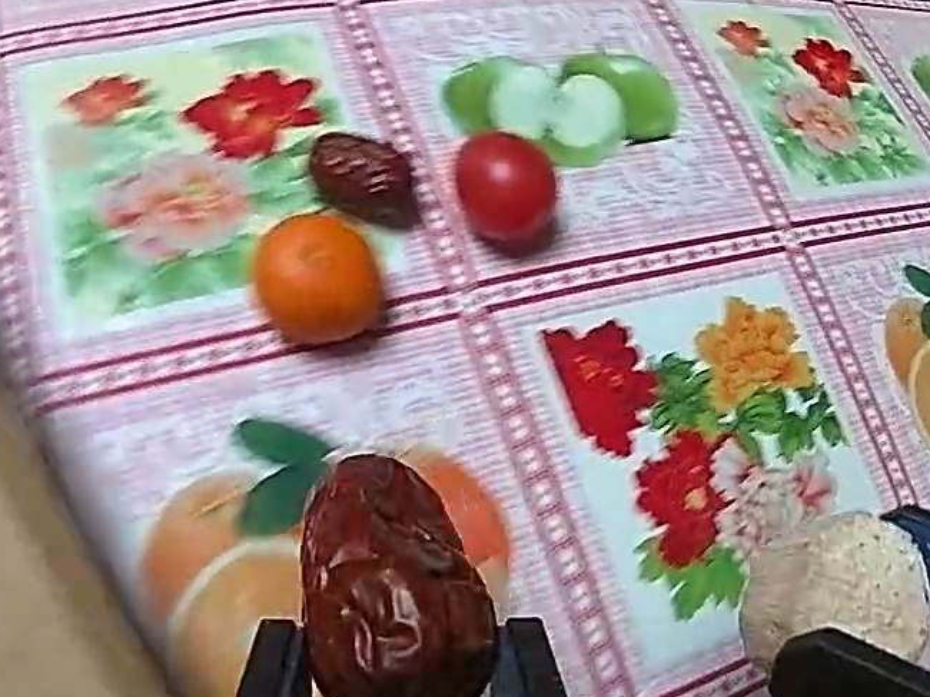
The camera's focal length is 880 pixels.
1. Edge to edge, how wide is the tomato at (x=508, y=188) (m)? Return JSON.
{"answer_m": 0.028}
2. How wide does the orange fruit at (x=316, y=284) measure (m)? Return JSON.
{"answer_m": 0.031}
